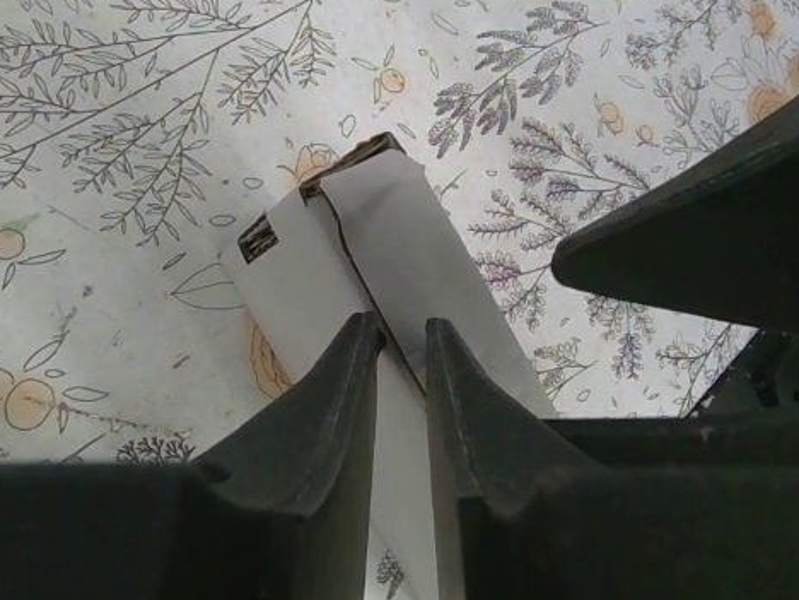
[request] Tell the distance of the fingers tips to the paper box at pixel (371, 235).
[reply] 21 mm
